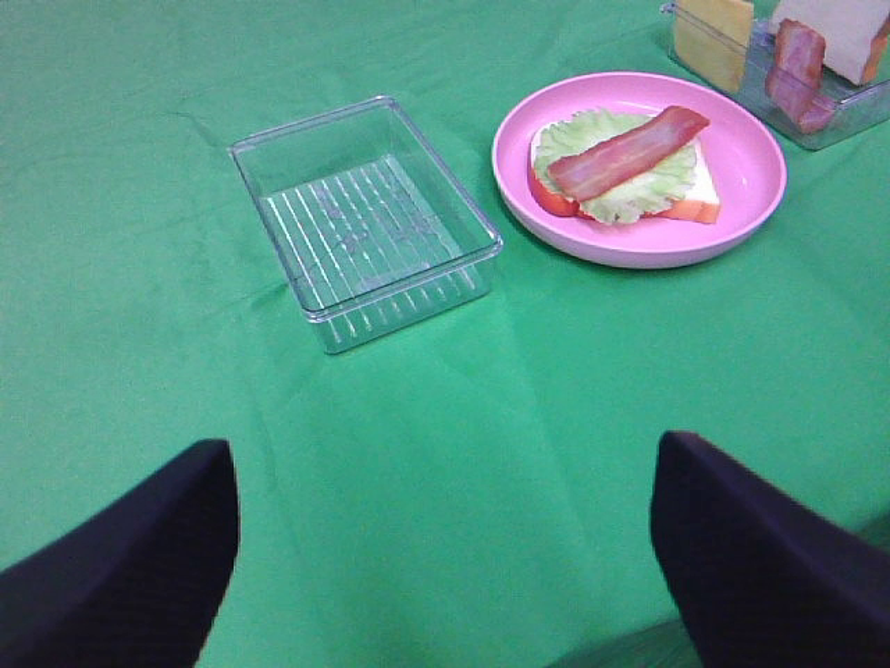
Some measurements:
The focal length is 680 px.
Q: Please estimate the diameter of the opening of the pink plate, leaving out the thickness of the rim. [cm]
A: 19.9
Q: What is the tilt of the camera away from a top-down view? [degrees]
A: 37
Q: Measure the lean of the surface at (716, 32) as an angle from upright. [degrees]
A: 3
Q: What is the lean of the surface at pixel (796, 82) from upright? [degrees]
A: 12
